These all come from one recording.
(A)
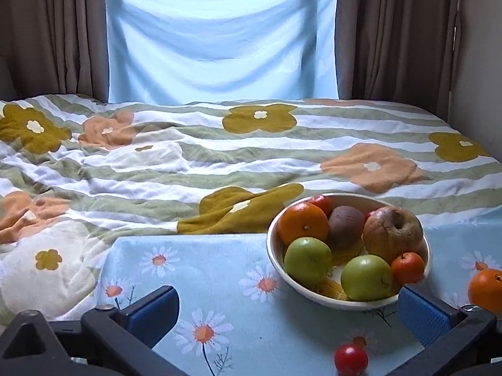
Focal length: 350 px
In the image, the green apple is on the right.
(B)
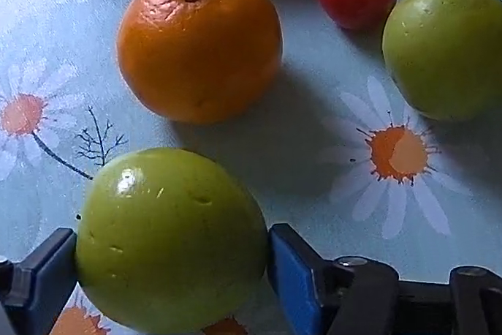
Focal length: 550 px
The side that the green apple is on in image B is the left.
